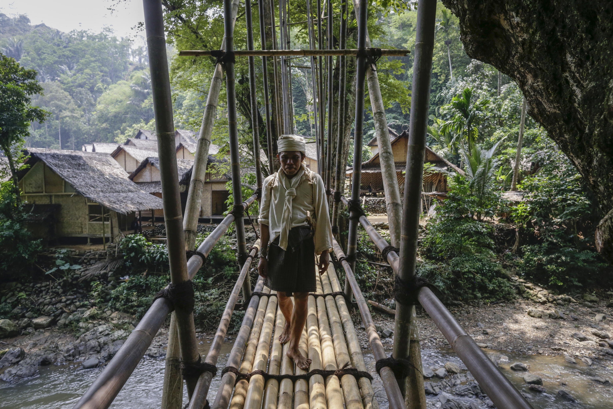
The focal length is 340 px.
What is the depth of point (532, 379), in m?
4.27
